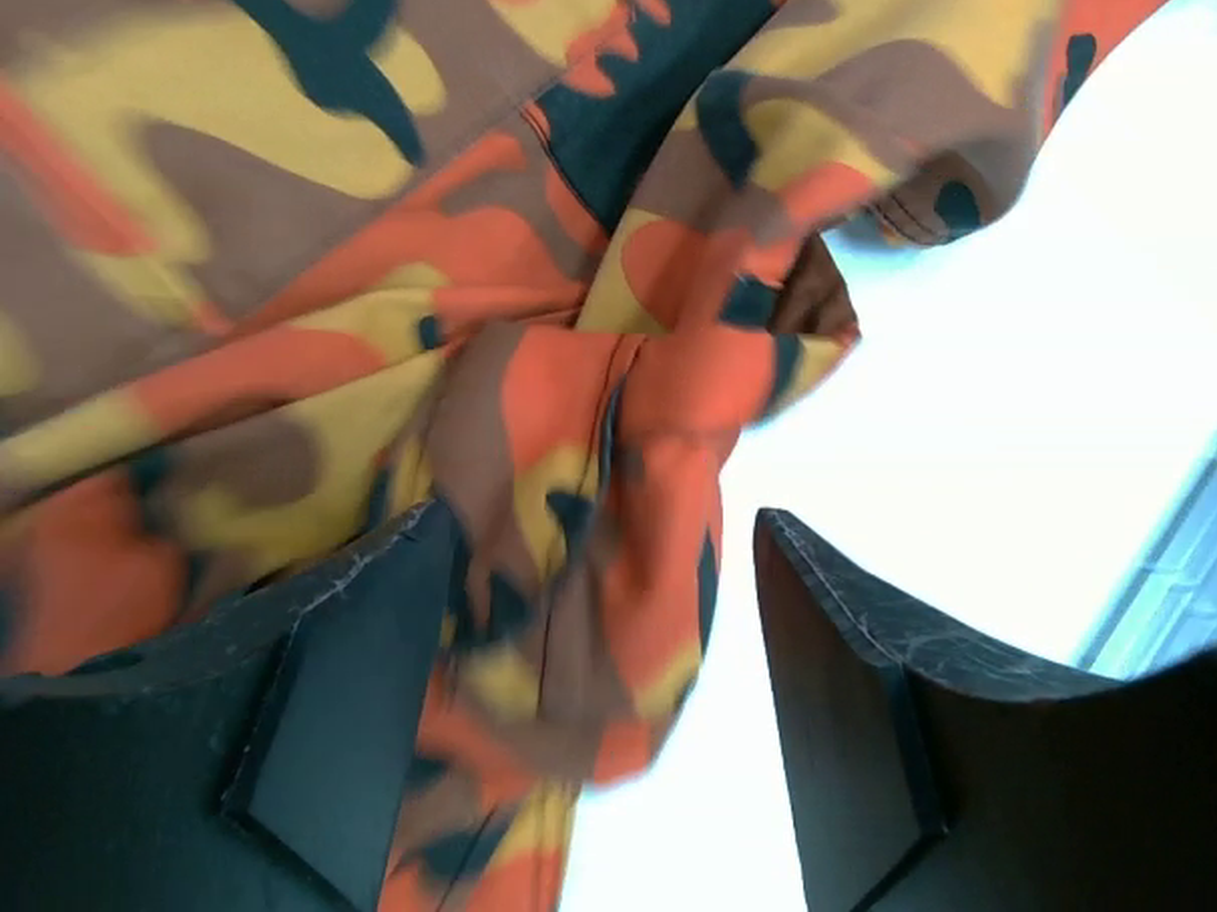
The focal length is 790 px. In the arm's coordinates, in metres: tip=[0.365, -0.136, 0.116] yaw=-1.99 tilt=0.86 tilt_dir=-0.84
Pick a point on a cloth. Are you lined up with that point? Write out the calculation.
Cloth: pixel (376, 230)
Spot straight below the gripper: (505, 475)
Gap right in the image ≈ -0.027 m
Gap up in the image ≈ 0.065 m
Image right, in the arm's axes = (cos(yaw), sin(yaw)) = (cos(-1.99), sin(-1.99)) = (-0.407, -0.913)
Image up, in the arm's axes = (-sin(yaw), cos(yaw)) = (0.913, -0.407)
Move = gap right × image right + gap up × image up = -0.027 × (-0.407, -0.913) + 0.065 × (0.913, -0.407) = (0.070, -0.002) m
Target = tip + move = (0.365, -0.136) + (0.070, -0.002) = (0.435, -0.138) m
Distance to move = √(0.070² + (-0.002)²) = 0.070 m
Lined up (within 0.02 m)? 0.070 ≥ 0.02, so no
